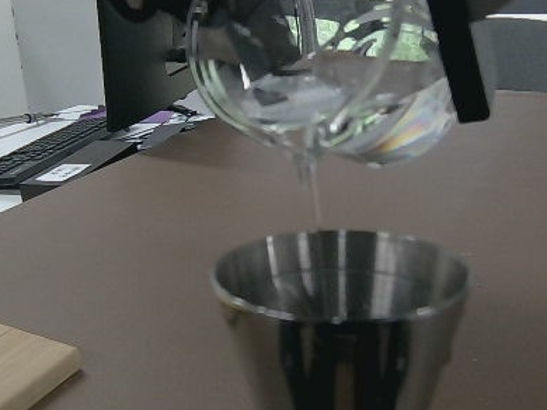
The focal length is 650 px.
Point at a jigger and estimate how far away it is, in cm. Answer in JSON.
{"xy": [365, 337], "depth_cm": 10.0}
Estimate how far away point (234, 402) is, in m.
0.413
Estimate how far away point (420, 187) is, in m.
0.767
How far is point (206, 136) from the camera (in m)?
1.026
